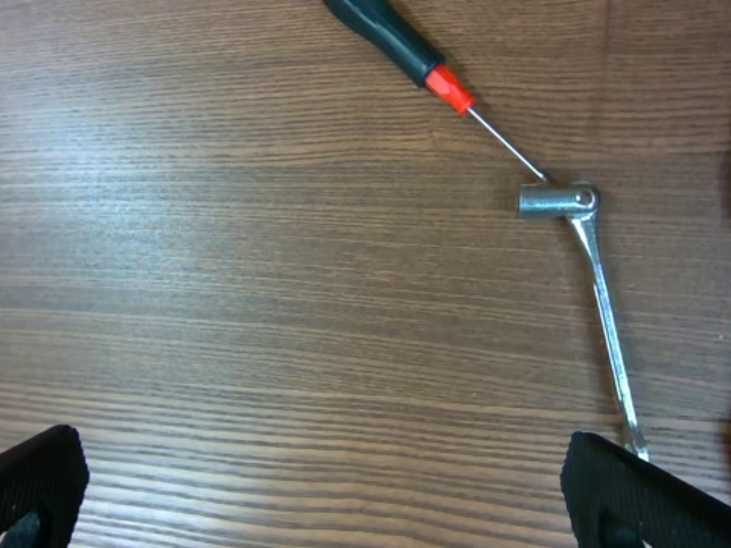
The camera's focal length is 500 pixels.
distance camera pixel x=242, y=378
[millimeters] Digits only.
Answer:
261
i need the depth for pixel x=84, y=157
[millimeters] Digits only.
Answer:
269
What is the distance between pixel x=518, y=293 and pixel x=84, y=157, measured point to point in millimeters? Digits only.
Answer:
247
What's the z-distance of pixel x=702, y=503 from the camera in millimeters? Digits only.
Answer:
70
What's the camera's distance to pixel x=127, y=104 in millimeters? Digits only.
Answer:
265
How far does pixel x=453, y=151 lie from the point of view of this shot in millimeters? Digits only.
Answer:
243
